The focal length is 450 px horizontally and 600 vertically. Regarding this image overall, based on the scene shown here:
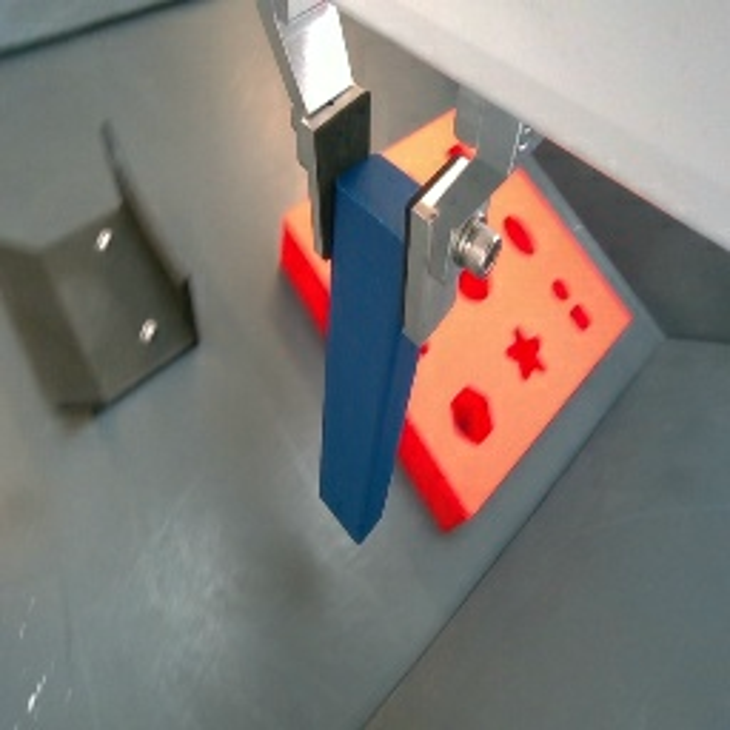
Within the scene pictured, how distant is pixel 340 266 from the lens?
5.95 inches

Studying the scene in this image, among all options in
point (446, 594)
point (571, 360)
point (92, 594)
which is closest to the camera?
point (92, 594)

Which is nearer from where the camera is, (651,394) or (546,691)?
(546,691)

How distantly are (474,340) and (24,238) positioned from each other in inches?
14.73

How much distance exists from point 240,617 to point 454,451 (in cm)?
17.5

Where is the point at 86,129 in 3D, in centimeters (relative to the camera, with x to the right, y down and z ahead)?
(-24.9, -16.3, 40.7)

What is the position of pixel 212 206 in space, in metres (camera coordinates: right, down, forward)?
(-0.133, -0.109, 0.409)

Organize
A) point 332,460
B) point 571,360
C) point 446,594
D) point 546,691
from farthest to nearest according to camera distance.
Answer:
point 571,360, point 446,594, point 546,691, point 332,460

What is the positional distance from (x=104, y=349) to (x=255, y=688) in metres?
0.217

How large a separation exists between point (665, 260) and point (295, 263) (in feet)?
1.252

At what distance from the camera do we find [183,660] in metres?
0.292

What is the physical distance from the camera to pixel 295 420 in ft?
1.183

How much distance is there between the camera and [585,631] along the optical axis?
0.943 ft

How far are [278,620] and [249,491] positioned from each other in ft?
0.236

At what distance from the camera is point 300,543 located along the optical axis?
33.1 cm

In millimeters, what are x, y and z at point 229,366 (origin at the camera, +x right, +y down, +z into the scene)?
(-104, 1, 363)

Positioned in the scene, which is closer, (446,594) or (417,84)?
(446,594)

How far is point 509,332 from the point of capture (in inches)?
14.65

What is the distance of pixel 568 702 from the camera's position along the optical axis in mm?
262

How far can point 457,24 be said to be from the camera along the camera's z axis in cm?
7.4

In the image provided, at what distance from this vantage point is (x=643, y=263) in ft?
1.547

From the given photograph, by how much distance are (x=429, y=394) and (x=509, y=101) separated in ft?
0.891

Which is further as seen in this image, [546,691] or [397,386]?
[546,691]
